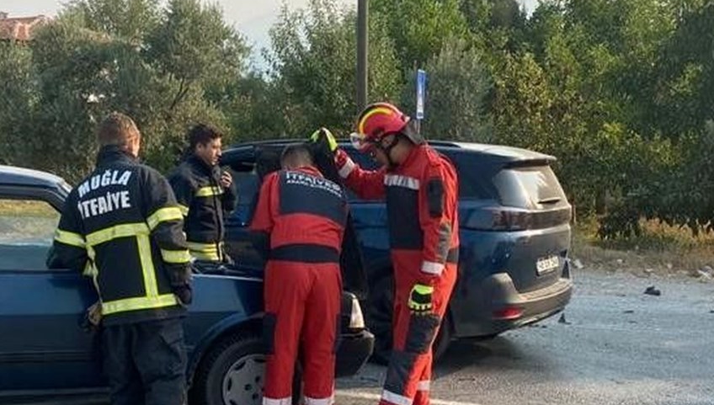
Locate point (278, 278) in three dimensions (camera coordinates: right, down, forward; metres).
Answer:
(-0.40, 0.39, 5.40)

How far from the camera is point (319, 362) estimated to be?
18.0 ft

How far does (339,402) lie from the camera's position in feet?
21.1

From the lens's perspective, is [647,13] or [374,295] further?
[647,13]

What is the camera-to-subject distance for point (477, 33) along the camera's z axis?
1391 inches

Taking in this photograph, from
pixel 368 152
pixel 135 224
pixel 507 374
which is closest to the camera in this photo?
pixel 135 224

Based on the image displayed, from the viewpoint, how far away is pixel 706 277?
13.1 metres

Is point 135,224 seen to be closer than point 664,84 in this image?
Yes

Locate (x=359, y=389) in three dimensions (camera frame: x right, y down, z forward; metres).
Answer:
(0.01, 1.21, 6.80)

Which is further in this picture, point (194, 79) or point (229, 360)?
point (194, 79)

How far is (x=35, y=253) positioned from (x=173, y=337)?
943mm

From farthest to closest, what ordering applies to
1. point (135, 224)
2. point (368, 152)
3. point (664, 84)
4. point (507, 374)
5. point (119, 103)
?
point (119, 103) → point (664, 84) → point (507, 374) → point (368, 152) → point (135, 224)

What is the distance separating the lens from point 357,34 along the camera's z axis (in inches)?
650

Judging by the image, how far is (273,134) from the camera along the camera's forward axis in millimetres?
24077

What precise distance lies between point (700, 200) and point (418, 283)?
47.6 feet

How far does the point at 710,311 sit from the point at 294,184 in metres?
6.28

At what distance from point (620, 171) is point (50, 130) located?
13.5 meters

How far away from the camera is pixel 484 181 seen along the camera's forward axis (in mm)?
7383

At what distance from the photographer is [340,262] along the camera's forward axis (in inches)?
229

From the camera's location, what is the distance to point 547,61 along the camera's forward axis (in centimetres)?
2475

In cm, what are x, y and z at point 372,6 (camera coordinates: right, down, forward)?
(48, -606, 3255)

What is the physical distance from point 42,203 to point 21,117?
69.6 feet

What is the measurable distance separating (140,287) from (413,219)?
5.06ft
